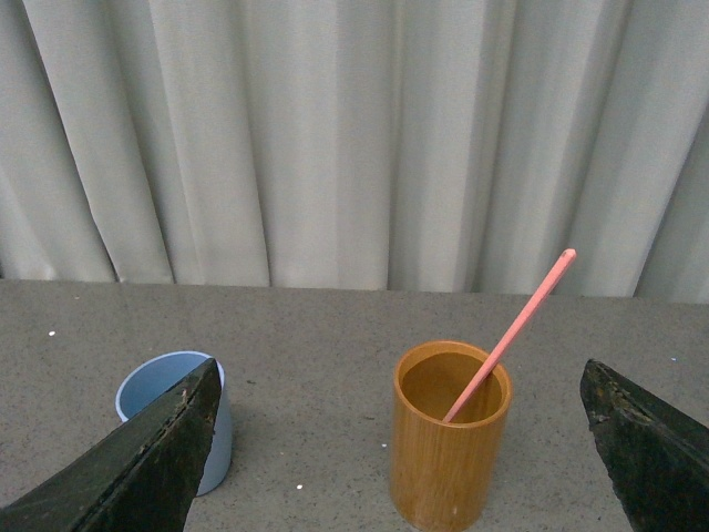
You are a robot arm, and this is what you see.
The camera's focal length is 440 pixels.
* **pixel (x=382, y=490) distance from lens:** 37.6 cm
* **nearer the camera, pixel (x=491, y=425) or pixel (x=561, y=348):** pixel (x=491, y=425)
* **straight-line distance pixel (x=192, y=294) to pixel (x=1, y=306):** 25.8 cm
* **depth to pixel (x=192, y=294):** 62.8 cm
